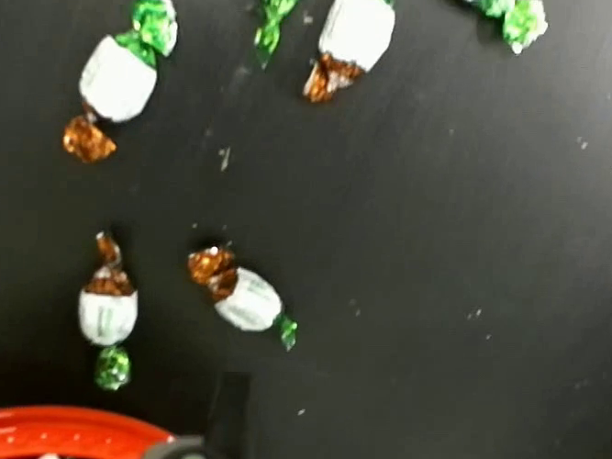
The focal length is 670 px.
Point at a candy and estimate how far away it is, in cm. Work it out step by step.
Position in the image: (247, 298)
Opposite edges: (226, 318), (261, 277)
Size in pixels = √((261 - 226)² + (318 - 277)²) = 54 px
True size ≈ 2.2 cm
Distance from the camera = focal length · true size / size in pixels = 670 · 2.2 / 54 = 27.3 cm
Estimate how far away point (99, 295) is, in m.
0.255
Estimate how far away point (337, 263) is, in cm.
27.5
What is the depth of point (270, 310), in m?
0.264
